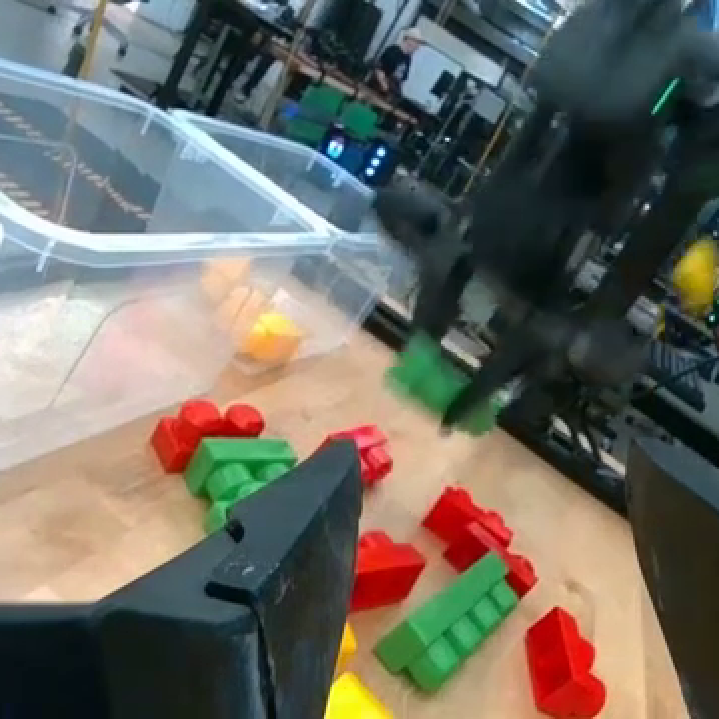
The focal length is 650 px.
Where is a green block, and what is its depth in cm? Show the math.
Position in the image: (252, 452)
Opposite edges: (185, 473), (284, 442)
Size in the image = √((284 − 185)² + (473 − 442)²) = 104 px
Real size ≈ 6.6 cm
Depth = focal length × real size / size in the image = 650 × 6.6 / 104 = 41.2 cm
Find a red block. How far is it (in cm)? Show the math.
Position in the image: (390, 562)
Opposite edges: (384, 606), (392, 542)
Size in the image = √((392 − 384)² + (606 − 542)²) = 64 px
Real size ≈ 4.0 cm
Depth = focal length × real size / size in the image = 650 × 4.0 / 64 = 40.6 cm
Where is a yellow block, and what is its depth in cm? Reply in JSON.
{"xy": [270, 346], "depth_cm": 56.6}
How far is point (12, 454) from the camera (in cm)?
32.9
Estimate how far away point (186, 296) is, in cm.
34.7
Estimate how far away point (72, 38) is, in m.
3.507
